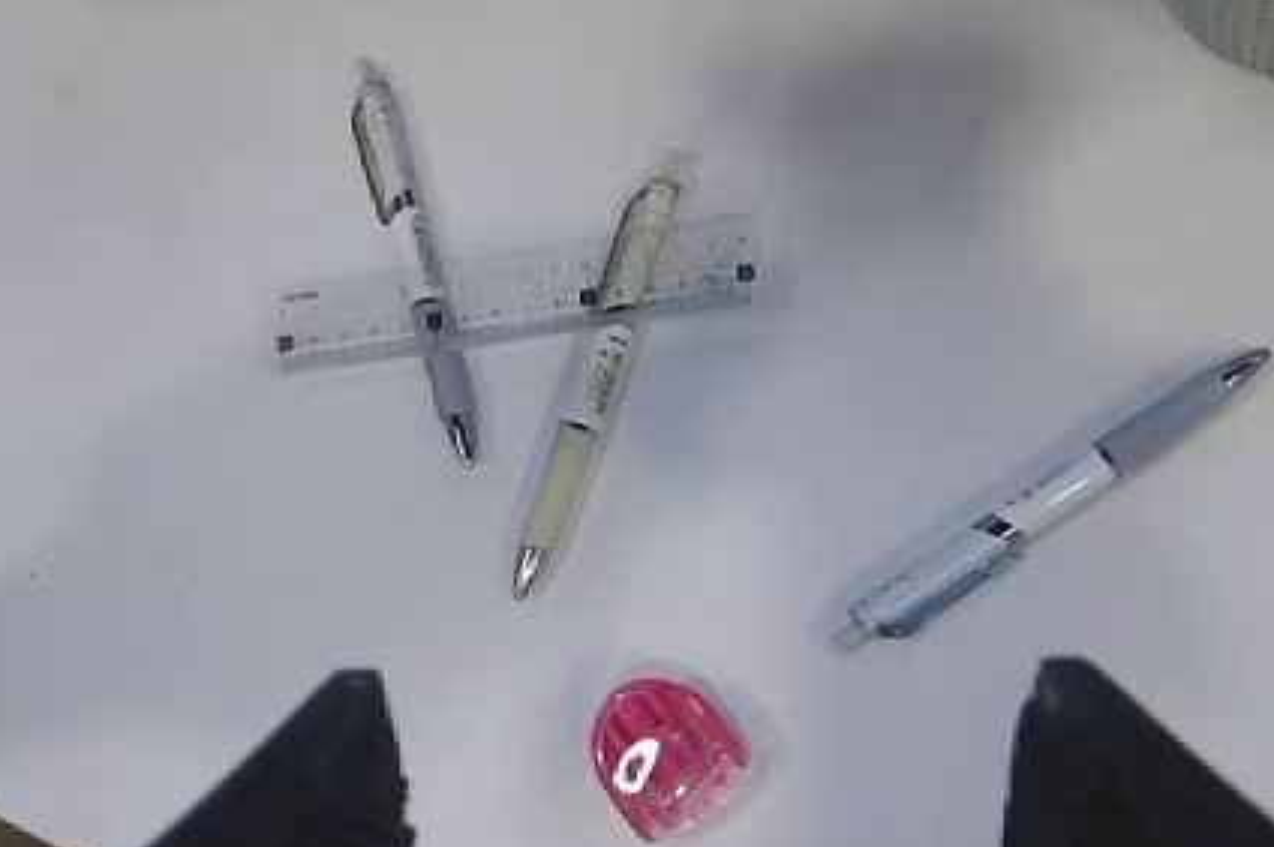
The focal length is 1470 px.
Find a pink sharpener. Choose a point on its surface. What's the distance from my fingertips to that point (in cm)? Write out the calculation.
Where the fingertips would meet: pixel (693, 704), depth ≈ 12.1 cm
Pink sharpener: pixel (668, 764), depth ≈ 40.4 cm
Ahead = object depth − fingertip depth = 40.4 − 12.1 = 28.3 cm
Right of the fingertips ≈ -1.0 cm
Down from the fingertips ≈ 7.6 cm
Distance = √(ahead² + right² + down²) = √(28.3² + (-1.0)² + 7.6²) = 29.3 cm
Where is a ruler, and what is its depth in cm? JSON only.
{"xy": [518, 292], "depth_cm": 46.6}
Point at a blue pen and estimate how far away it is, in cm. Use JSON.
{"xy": [1050, 500], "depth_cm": 41.1}
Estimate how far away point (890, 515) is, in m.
0.429
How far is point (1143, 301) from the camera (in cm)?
43.2
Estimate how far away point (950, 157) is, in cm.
45.7
